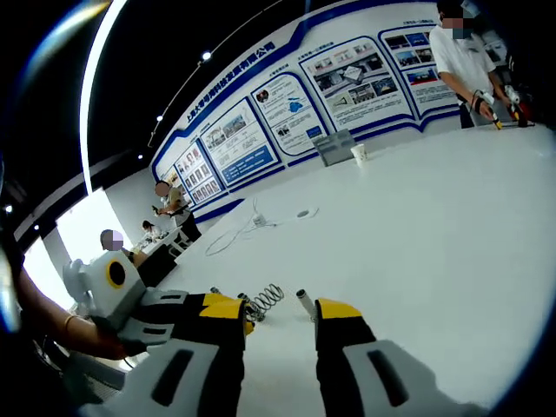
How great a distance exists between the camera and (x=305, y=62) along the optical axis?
155.7 centimetres

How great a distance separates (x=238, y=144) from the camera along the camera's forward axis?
8.341 feet

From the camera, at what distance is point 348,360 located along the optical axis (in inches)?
1.95

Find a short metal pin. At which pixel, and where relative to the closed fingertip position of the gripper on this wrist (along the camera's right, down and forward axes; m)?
(303, 302), offset (0.022, 0.040, 0.069)

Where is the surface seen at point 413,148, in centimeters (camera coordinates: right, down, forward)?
(60.5, -30.7, 63.3)

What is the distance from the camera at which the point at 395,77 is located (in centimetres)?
124.9

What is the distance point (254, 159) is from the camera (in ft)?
8.435

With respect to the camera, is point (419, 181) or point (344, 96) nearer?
point (419, 181)

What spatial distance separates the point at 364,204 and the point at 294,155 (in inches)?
79.18

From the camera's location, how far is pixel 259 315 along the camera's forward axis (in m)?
0.254

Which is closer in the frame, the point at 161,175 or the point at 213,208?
the point at 213,208

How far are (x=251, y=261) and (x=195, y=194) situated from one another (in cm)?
363.2

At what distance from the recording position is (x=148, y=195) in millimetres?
3849

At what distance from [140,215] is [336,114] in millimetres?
4703

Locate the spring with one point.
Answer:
(267,298)

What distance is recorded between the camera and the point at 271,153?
2.415 meters

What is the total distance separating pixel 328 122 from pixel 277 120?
25.90 inches

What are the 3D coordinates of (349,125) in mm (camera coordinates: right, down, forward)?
(778, -1024, 1805)

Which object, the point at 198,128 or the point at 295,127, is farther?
the point at 198,128
